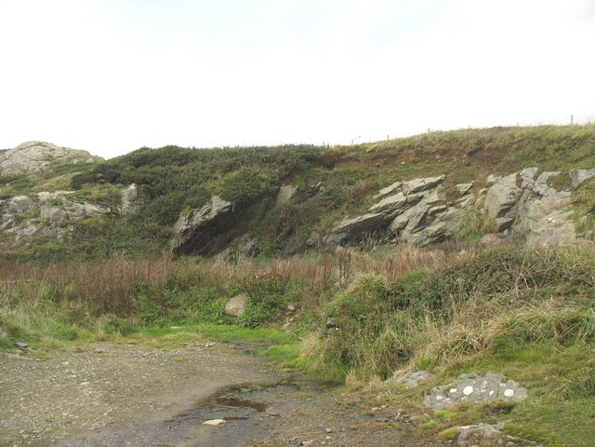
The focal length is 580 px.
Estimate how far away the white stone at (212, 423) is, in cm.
813.3
